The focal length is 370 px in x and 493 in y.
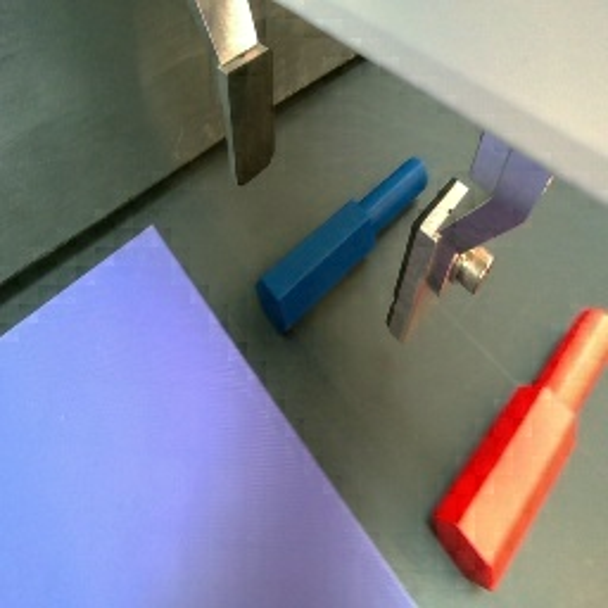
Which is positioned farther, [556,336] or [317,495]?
[556,336]

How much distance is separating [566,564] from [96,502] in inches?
5.90

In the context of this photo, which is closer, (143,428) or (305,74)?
(143,428)

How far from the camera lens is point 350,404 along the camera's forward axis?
15.2 cm

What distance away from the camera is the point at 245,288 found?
0.177m

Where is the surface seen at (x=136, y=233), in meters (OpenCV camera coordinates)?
(-0.083, -0.028, 0.191)

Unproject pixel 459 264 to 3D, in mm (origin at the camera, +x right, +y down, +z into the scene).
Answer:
(49, -9, 111)

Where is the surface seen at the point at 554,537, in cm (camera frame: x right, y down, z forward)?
(9.2, 6.2, 13.2)

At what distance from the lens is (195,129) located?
20.3 cm

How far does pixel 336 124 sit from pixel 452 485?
168mm

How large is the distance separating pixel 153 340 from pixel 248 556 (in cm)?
5.0

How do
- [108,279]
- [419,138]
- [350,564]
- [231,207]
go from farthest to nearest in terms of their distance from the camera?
[419,138] > [231,207] > [108,279] > [350,564]

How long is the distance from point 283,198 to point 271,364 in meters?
0.077

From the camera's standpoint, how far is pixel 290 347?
0.537 ft

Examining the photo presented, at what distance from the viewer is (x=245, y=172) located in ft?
0.502

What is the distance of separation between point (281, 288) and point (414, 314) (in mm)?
53

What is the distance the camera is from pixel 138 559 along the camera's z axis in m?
0.079

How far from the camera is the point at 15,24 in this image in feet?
0.530

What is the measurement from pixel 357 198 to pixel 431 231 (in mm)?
104

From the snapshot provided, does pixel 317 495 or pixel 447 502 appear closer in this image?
pixel 317 495

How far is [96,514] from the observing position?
8.3 cm

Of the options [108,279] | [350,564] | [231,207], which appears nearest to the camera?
[350,564]

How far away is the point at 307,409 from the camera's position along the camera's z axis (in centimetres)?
15.1
